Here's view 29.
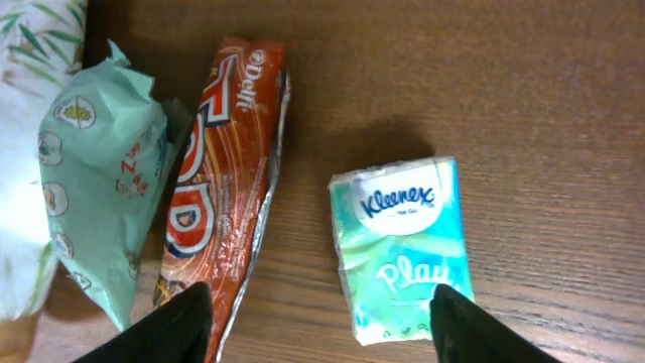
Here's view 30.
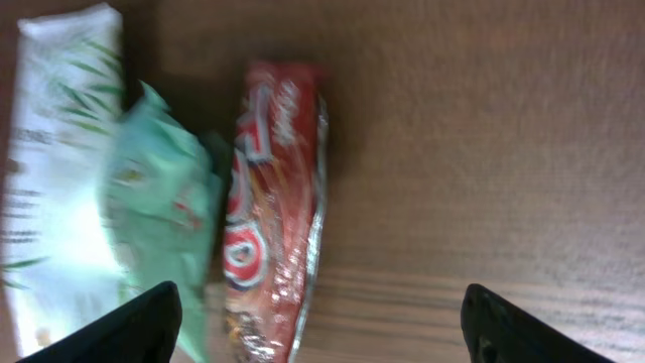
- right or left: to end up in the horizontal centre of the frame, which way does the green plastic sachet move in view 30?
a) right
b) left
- a) right
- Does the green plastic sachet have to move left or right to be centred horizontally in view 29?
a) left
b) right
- b) right
